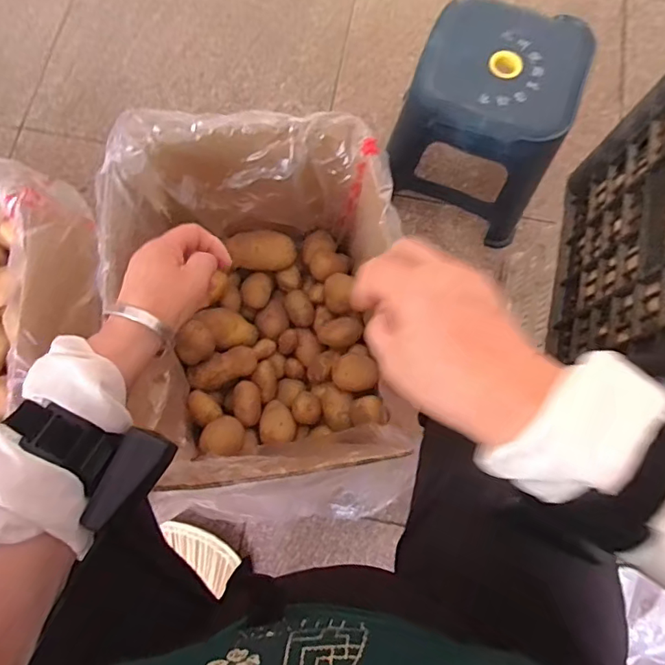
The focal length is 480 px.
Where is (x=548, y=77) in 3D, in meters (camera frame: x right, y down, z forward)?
(0.316, -0.374, 0.709)

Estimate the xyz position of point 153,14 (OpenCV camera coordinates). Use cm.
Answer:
(-37.3, -66.3, 100.9)

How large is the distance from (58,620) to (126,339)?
0.697 ft

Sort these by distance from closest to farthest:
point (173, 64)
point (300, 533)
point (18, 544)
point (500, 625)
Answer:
point (18, 544)
point (500, 625)
point (300, 533)
point (173, 64)

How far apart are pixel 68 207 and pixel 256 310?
323 millimetres

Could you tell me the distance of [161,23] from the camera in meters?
1.006

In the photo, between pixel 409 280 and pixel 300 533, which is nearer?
pixel 409 280

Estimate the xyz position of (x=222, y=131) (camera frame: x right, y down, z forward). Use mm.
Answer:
(-131, -240, 577)

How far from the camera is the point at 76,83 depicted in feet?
3.204

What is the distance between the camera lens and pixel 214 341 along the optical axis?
72.3 centimetres

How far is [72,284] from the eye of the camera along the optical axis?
0.702m

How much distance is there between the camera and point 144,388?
0.553 metres

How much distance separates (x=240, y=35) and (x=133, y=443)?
3.163 feet

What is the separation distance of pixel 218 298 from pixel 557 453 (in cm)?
60.8

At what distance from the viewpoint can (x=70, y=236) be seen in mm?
699

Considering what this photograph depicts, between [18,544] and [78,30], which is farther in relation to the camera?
[78,30]

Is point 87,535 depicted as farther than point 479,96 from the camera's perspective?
No

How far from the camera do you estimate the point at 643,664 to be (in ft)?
2.232

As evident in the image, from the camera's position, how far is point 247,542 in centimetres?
79.2

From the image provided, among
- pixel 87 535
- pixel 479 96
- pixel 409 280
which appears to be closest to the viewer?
pixel 409 280

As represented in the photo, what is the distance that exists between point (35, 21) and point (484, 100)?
0.915 m

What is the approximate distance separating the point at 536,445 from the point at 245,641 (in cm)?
20.8

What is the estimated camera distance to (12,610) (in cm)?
29.2
